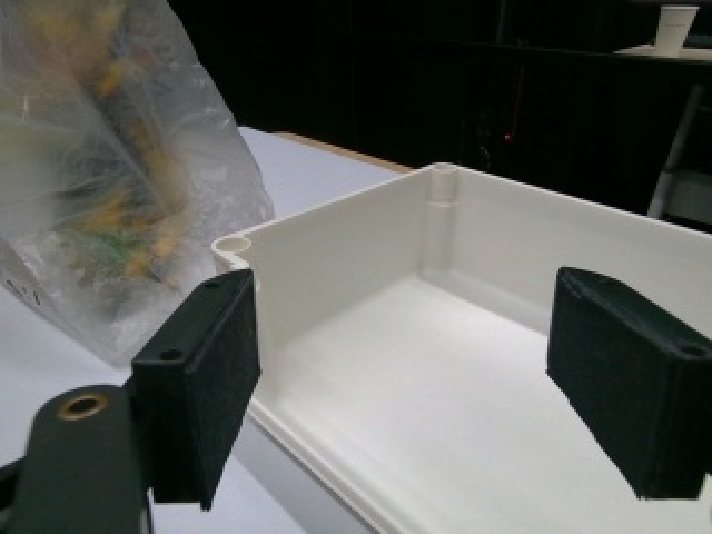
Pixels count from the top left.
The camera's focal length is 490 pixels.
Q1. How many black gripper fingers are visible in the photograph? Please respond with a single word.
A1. Two

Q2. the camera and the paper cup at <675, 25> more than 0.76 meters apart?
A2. Yep

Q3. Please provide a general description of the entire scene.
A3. An empty white open container rests on a pale tabletop beneath a black gripper. To the left stands a translucent plastic bag with orange, yellow and green contents. The background is largely dark, with a white cup visible on a surface at the upper right.

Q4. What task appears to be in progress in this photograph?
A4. The gripper appears to be positioned over an empty white container, possibly in order to place an item in it or to handle it.

